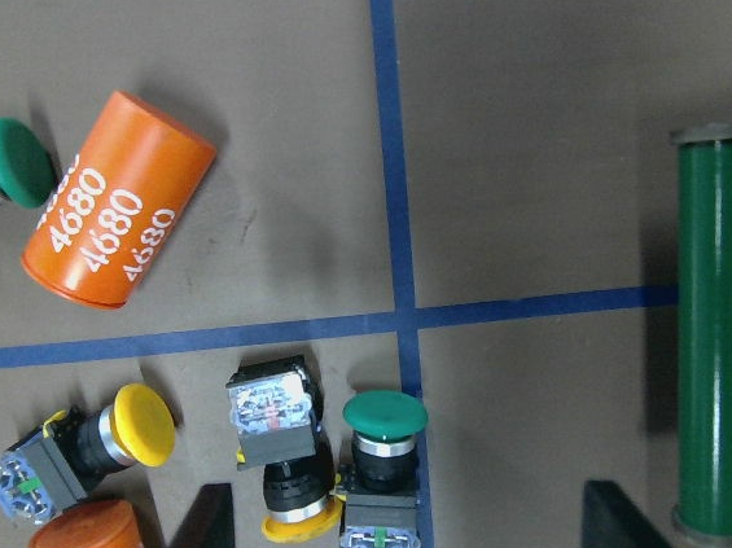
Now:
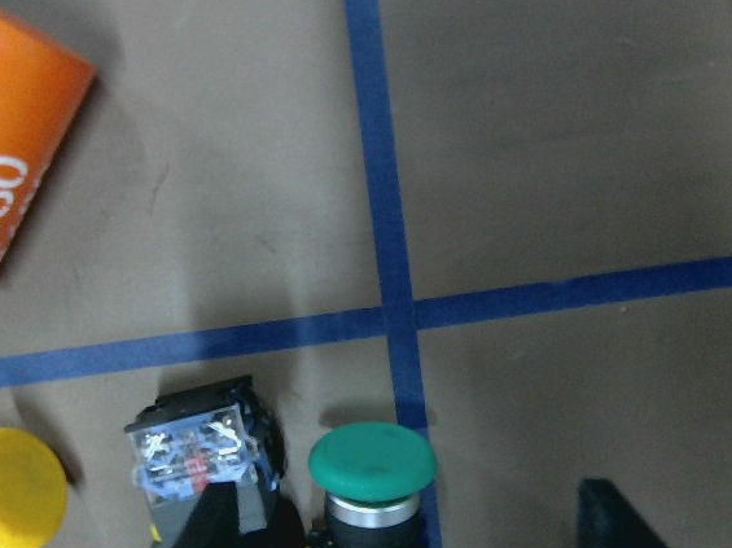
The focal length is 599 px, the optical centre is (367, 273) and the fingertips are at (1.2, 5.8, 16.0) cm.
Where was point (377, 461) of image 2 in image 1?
[388, 413]
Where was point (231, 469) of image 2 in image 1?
[294, 414]
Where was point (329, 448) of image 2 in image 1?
[357, 404]
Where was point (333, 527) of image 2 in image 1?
[358, 456]
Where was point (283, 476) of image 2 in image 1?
[322, 424]
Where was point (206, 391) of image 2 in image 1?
[277, 363]
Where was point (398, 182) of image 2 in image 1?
[409, 228]
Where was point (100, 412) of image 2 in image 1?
[198, 376]
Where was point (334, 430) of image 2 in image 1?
[359, 394]
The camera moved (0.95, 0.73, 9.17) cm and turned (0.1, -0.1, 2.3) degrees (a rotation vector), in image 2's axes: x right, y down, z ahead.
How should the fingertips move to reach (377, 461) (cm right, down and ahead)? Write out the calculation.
In image 1: (388, 413)
Lens distortion: small
With the camera's turn undone = (388, 413) rotated by (-0.1, 0.1, -2.3) degrees = (395, 413)
Disparity in y = 413 - 461 = -48 px
Pixels from centre = 413 - 273 = 140 px
Depth = (focal length * move down - pixels from centre * move ahead) / disparity = (599 * 0.73 - 140 * 9.17) / (-48) = (437.27 - 1283.8) / (-48) = -846.53 / (-48) = 17.6 cm
Right of the camera = (x - centre x) * depth / focal length = (377 - 367) * 17.6 / 599 = 0.3 cm
Down from the camera = (y - centre y) * depth / focal length = (461 - 273) * 17.6 / 599 = 5.5 cm
From the fingertips = (right, down, depth) - fingertips = (0.3, 5.5, 17.6) - (1.2, 5.8, 16.0) = (-0.9, -0.3, 1.6) cm
Between the fingers? no
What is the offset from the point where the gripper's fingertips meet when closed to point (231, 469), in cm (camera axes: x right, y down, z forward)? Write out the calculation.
In image 1: (294, 414)
Lens distortion: small
With the camera's turn undone = (294, 414) rotated by (-0.1, 0.1, -2.3) degrees = (301, 418)
Disparity in x = 301 - 231 = 70 px
Pixels from centre = 301 - 367 = -66 px
Depth = (focal length * move right - pixels from centre * move ahead) / disparity = (599 * 0.95 - (-66) * 9.17) / 70 = (569.05 - (-605.22)) / 70 = 1174.27 / 70 = 16.8 cm
Right of the camera = (x - centre x) * depth / focal length = (231 - 367) * 16.8 / 599 = -3.8 cm
Down from the camera = (y - centre y) * depth / focal length = (469 - 273) * 16.8 / 599 = 5.5 cm
From the fingertips = (right, down, depth) - fingertips = (-3.8, 5.5, 16.8) - (1.2, 5.8, 16.0) = (-5.0, -0.3, 0.8) cm
Between the fingers? maybe
